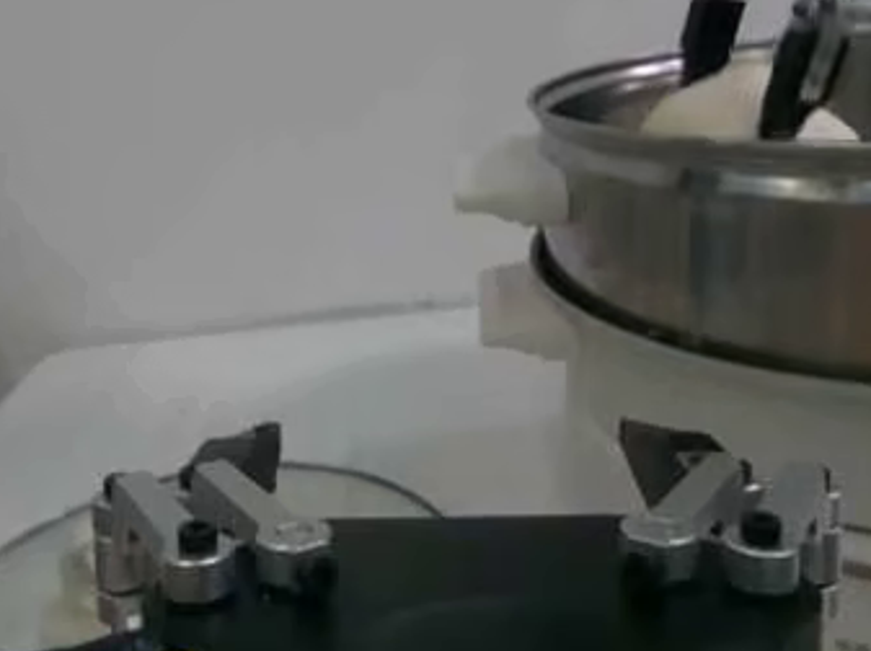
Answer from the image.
(1) Set the gripper width for the white handle at (513, 184): how wide is it?
Solution: around 4.5 centimetres
